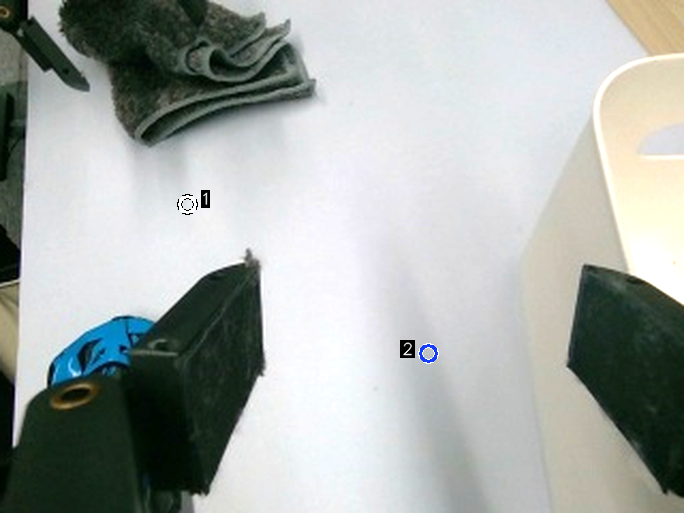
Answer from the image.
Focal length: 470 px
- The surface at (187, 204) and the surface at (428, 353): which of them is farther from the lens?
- The surface at (187, 204)
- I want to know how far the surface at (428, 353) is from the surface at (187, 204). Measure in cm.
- Approximately 20.0 cm
